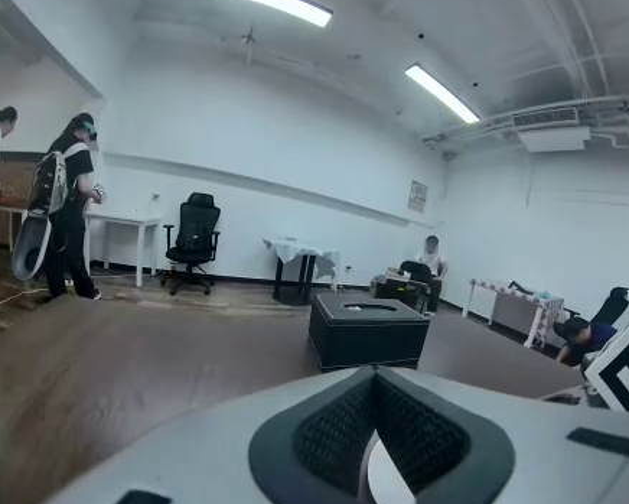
Relative to the camera, the surface at (332, 169) sits at a depth of 3.48m.
The z-distance from the camera to the surface at (408, 227) is 4.12m.
The distance separating the surface at (482, 159) and the surface at (495, 282) is roughly 2.58m.
